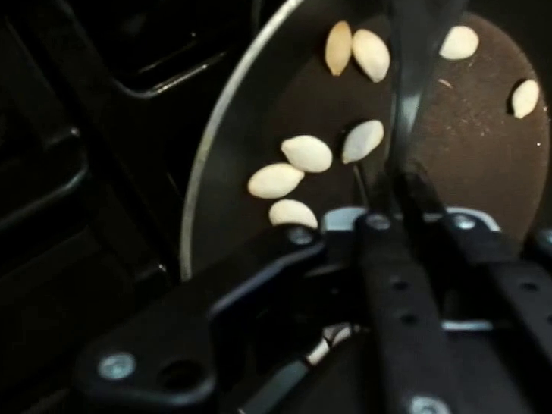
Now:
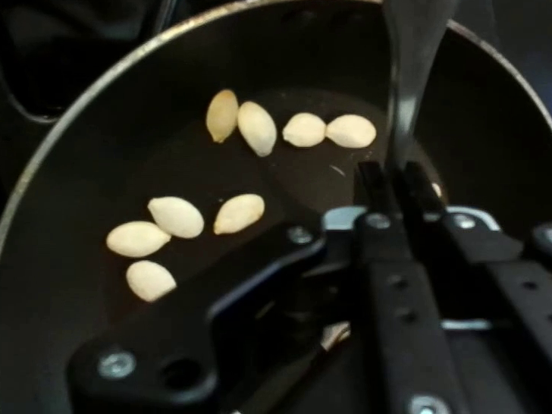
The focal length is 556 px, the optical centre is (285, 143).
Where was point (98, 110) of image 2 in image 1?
[239, 87]
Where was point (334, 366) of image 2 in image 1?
on the gripper
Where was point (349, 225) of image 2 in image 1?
on the gripper
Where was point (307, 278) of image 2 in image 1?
on the gripper
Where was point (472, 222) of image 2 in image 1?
on the gripper
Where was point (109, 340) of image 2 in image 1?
on the gripper
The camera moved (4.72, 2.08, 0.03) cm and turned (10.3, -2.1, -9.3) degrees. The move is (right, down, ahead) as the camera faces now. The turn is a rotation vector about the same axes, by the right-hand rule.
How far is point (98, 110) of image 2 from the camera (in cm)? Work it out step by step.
Match in image 1: (239, 87)
Lens distortion: small
Corrected for the turn = (239, 87) rotated by (-10.3, 2.1, 9.3) degrees = (261, 182)
Disparity in x = 261 - 98 = 163 px
Pixels from centre = 261 - 285 = -24 px
Depth = (focal length * move right - pixels from centre * move ahead) / disparity = (556 * 4.72 - (-24) * 0.03) / 163 = (2624.32 - (-0.72)) / 163 = 2625.04 / 163 = 16.1 cm
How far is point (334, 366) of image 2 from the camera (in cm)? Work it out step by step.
Match in image 1: it moves with the camera, so can't triangulate
Estimated depth: about 8.7 cm
